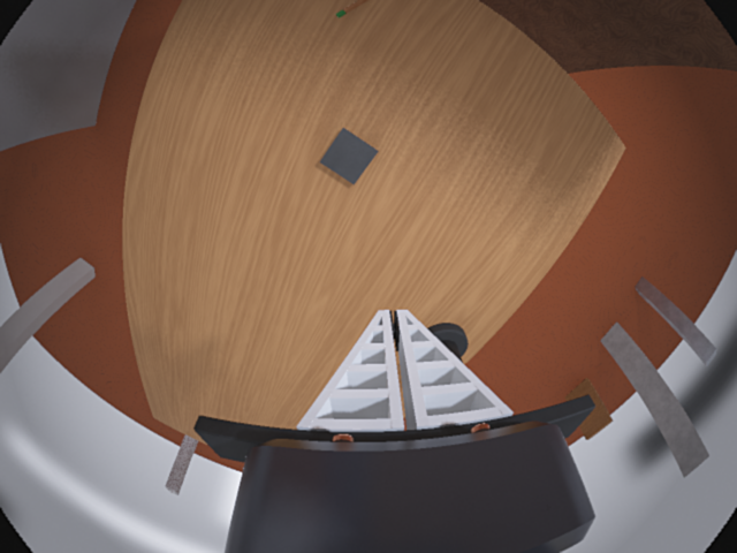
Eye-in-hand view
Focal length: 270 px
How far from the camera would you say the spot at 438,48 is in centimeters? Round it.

23cm

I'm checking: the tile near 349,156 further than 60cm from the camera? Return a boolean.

false

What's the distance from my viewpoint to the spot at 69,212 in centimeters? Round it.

104cm

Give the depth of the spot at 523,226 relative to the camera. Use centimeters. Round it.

34cm

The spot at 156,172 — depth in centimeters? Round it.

30cm

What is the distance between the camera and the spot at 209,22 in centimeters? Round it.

19cm

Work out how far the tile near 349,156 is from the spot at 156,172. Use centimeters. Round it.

30cm

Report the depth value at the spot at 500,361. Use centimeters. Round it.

161cm

